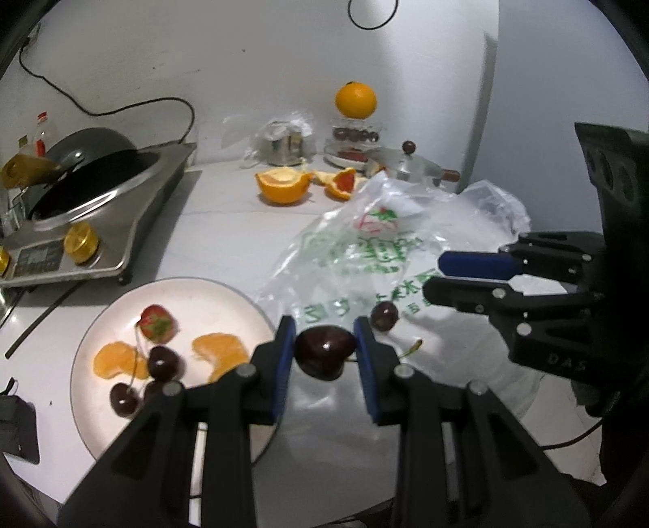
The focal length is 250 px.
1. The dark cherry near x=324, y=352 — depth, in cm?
10.3 cm
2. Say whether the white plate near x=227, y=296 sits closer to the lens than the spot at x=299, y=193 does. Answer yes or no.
Yes
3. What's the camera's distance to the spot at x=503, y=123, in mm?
454 mm
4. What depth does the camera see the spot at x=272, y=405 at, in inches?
2.6 in
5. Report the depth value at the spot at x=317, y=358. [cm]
10.3 cm
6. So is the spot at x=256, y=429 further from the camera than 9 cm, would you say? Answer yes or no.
Yes
